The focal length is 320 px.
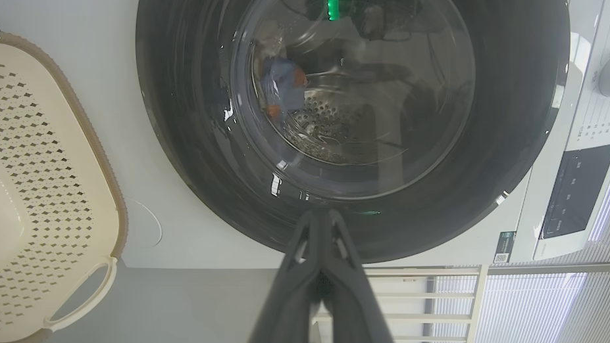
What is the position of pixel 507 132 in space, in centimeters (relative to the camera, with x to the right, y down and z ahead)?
(22.5, -4.3, 33.8)

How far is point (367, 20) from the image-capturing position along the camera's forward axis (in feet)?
1.182

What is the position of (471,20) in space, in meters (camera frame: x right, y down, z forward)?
(0.176, -0.160, 0.319)

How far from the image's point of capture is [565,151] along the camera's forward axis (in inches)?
14.85

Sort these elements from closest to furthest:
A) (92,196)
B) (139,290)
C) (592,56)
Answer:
1. (592,56)
2. (92,196)
3. (139,290)

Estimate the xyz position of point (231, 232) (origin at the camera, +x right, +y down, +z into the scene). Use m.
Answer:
(-0.115, 0.099, 0.528)

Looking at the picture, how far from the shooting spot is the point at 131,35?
15.44 inches

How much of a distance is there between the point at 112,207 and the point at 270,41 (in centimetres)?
30.7

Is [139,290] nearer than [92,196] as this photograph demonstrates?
No

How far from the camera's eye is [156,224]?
0.545 m

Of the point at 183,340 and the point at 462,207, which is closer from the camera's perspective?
the point at 462,207

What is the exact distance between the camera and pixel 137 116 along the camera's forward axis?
448 millimetres

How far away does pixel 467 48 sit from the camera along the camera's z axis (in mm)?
342

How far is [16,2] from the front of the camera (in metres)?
0.397

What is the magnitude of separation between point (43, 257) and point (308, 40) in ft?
1.449

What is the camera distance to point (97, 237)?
1.474 feet

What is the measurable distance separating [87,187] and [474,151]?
1.631 ft

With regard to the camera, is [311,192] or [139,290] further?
[139,290]

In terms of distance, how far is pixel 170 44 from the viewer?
0.354m

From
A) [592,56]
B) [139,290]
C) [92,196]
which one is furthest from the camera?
[139,290]

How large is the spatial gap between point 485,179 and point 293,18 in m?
0.294

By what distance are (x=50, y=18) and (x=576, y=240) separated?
781mm

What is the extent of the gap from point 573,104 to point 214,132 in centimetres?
43.3
